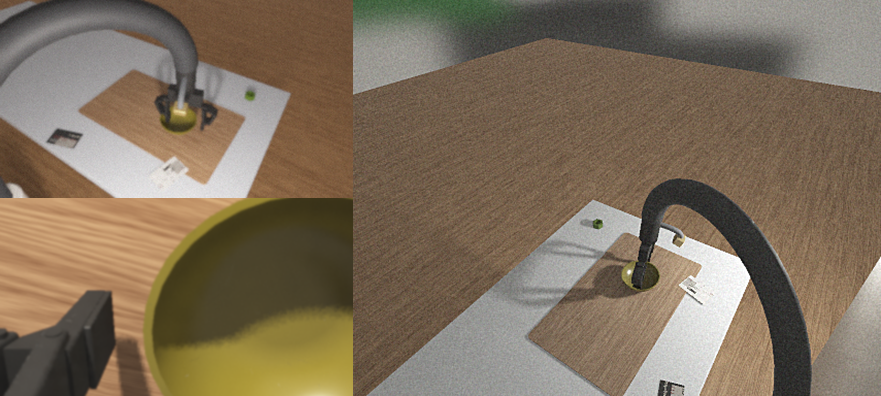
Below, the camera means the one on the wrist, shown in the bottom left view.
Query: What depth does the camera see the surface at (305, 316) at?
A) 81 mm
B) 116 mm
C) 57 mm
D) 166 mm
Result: D) 166 mm
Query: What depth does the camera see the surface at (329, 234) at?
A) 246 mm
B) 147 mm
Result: B) 147 mm
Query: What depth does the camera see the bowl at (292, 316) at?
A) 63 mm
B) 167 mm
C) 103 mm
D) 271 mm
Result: B) 167 mm
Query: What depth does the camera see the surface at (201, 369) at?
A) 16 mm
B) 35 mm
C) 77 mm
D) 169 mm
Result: D) 169 mm
